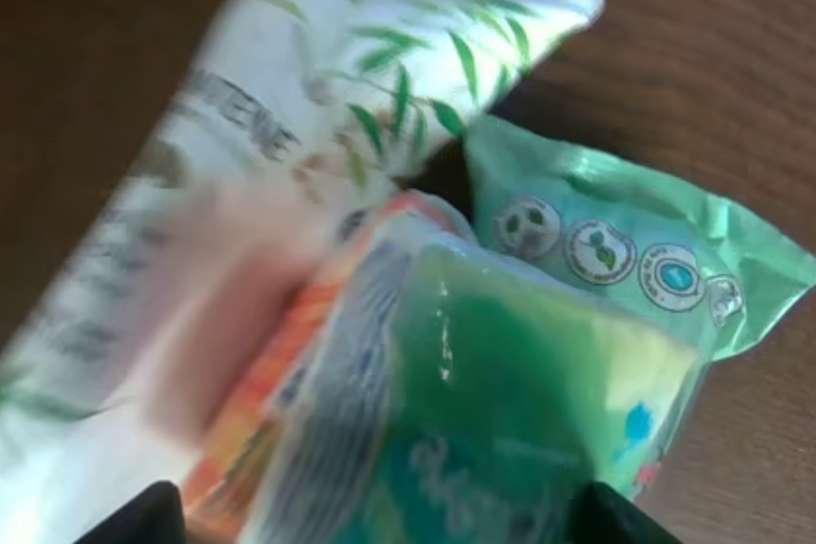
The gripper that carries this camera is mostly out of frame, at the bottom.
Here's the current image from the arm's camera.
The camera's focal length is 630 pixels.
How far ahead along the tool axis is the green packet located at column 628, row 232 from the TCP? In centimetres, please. 4.6 cm
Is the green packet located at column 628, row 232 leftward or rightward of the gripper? Right
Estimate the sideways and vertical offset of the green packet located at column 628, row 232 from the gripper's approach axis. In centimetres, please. 5.1 cm right / 2.9 cm up
